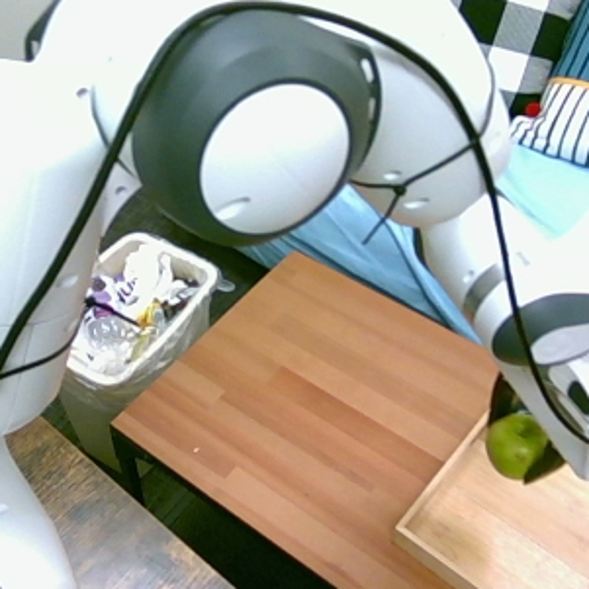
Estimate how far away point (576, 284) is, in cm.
62.2
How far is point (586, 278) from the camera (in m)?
0.624
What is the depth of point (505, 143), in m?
0.472
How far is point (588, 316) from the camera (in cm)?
62.0
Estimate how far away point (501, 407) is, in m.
0.872
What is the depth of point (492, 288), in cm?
64.1
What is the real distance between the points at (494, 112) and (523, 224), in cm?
25.0
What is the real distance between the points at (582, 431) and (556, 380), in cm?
5.8
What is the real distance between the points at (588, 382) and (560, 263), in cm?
13.8
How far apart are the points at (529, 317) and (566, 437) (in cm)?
20.4
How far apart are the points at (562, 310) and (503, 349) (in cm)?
5.6
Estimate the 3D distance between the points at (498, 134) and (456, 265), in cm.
22.9
